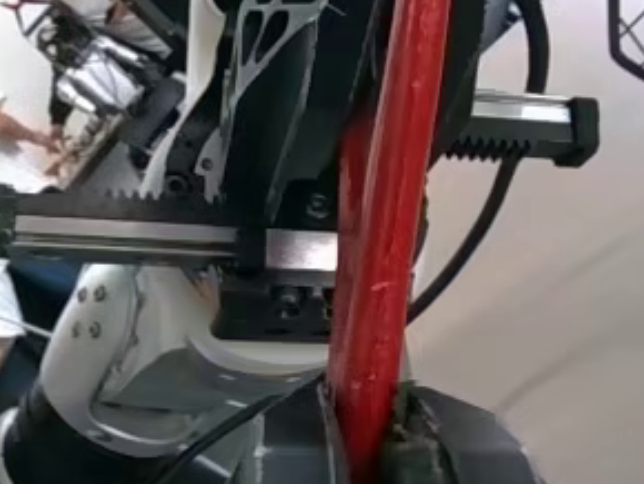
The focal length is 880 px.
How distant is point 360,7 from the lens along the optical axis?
0.310 feet

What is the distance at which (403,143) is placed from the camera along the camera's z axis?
0.081 m

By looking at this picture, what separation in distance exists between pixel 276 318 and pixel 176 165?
1.38 inches

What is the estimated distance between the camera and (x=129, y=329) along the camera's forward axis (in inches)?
10.28

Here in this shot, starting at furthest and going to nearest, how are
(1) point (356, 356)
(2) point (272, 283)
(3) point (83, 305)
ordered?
1. (3) point (83, 305)
2. (2) point (272, 283)
3. (1) point (356, 356)

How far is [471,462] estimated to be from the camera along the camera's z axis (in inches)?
2.81

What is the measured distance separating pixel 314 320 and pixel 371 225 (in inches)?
3.66

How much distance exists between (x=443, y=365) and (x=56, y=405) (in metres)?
0.160

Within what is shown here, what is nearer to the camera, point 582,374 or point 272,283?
point 272,283

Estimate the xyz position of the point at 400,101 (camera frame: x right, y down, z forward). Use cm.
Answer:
(0.7, -1.3, 8.1)

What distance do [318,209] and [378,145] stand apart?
0.197ft

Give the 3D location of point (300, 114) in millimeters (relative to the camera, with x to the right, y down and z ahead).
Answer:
(-3, -16, 113)

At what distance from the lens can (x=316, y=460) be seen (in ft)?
0.231

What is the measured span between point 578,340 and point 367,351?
0.267 meters

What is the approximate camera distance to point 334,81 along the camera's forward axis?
0.333 ft

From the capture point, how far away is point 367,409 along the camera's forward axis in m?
0.078

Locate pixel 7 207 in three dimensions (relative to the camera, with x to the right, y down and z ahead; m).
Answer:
(-0.050, -0.006, 0.138)

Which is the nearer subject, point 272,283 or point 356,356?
point 356,356

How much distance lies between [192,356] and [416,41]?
0.579ft

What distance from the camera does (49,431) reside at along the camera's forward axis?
0.960ft

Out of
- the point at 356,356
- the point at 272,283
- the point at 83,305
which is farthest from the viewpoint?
the point at 83,305

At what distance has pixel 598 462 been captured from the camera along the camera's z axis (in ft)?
0.903
